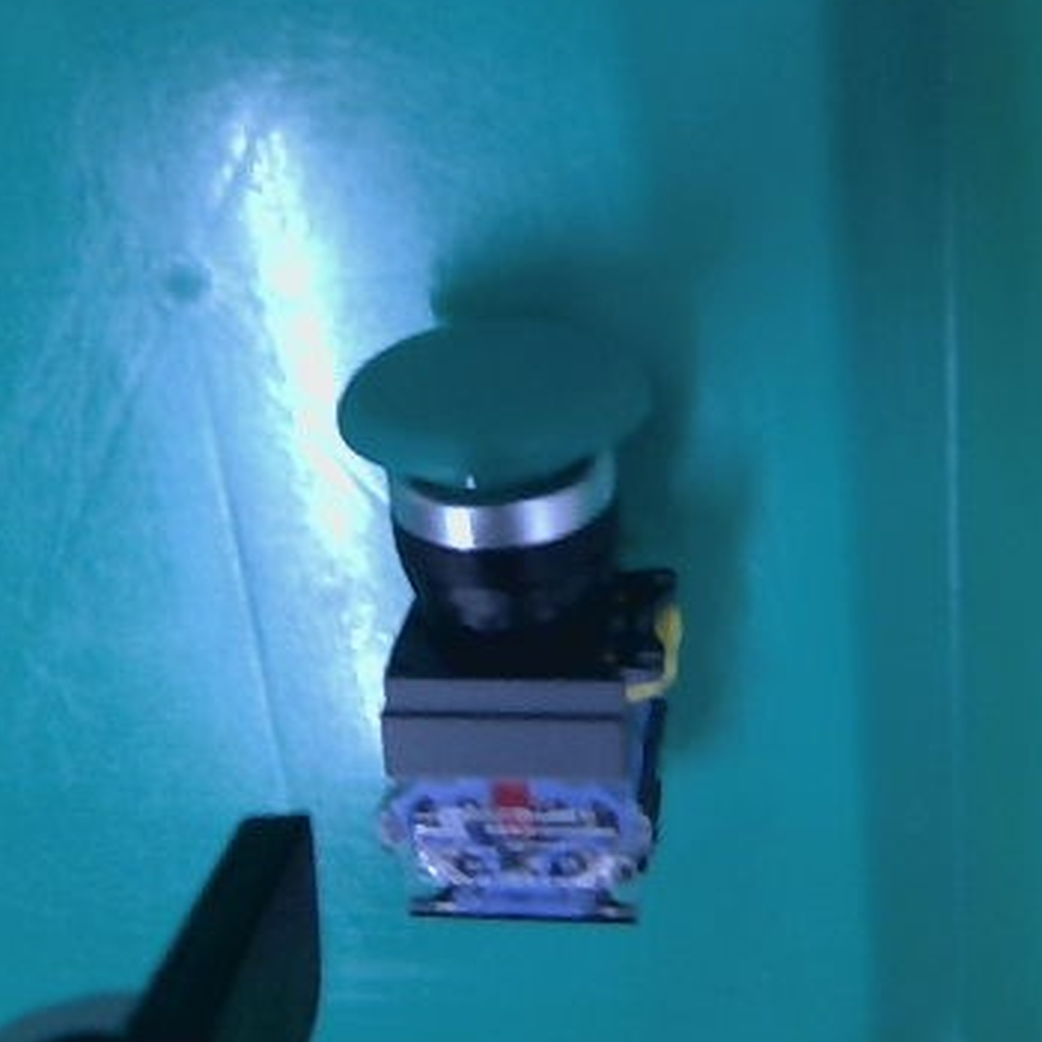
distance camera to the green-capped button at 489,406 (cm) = 17.3
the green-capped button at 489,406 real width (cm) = 4.0
